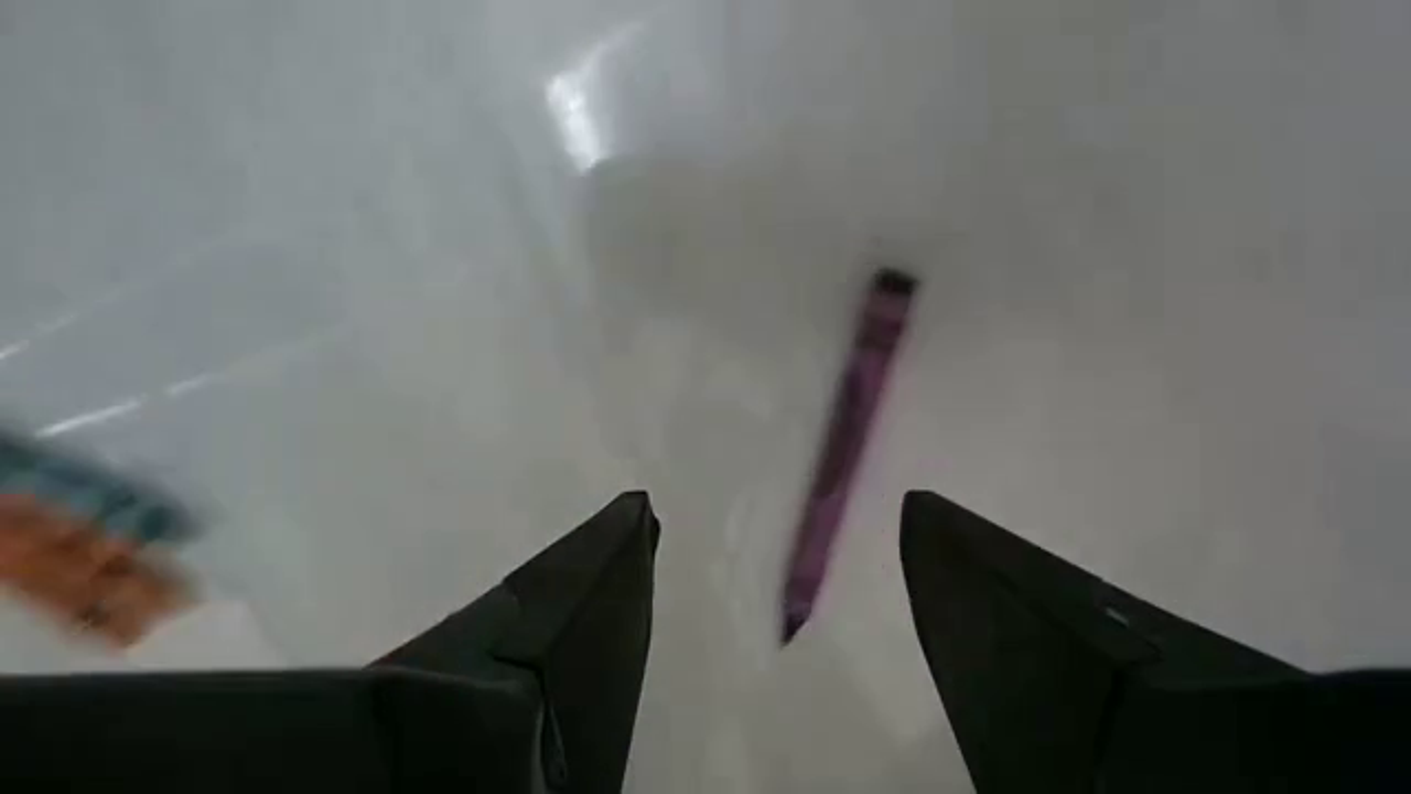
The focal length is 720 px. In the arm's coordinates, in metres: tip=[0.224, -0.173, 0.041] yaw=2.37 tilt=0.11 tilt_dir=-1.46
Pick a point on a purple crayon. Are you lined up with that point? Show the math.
Purple crayon: pixel (894, 285)
Going straight down, the gripper lands at: (778, 434)
Gap right in the picture: about 0.022 m
Gap up in the picture: about 0.032 m
Picture right, in the arm's axes = (cos(yaw), sin(yaw)) = (cos(2.37), sin(2.37)) = (-0.717, 0.697)
Picture up, in the arm's axes = (-sin(yaw), cos(yaw)) = (-0.697, -0.717)
Move = gap right * picture right + gap up * picture up = 0.022 * (-0.717, 0.697) + 0.032 * (-0.697, -0.717) = (-0.038, -0.008) m
Target = tip + move = (0.224, -0.173) + (-0.038, -0.008) = (0.186, -0.181) m
Distance to move = sqrt((-0.038)^2 + (-0.008)^2) = 0.039 m
Lined up (within 0.02 m)? 0.039 >= 0.02, so no
